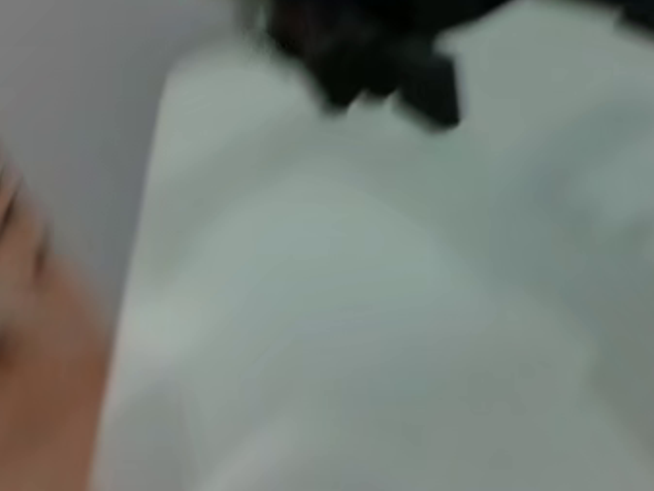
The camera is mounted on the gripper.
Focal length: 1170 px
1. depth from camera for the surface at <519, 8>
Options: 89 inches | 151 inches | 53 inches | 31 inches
31 inches
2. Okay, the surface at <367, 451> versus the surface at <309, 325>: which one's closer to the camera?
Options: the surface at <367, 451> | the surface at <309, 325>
the surface at <367, 451>
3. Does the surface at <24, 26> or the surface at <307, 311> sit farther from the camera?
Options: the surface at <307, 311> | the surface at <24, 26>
the surface at <24, 26>
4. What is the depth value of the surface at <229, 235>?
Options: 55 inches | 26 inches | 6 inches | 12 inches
26 inches
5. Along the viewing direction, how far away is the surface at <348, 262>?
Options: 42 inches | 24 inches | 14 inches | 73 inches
24 inches
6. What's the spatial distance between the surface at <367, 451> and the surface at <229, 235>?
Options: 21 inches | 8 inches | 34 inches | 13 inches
8 inches
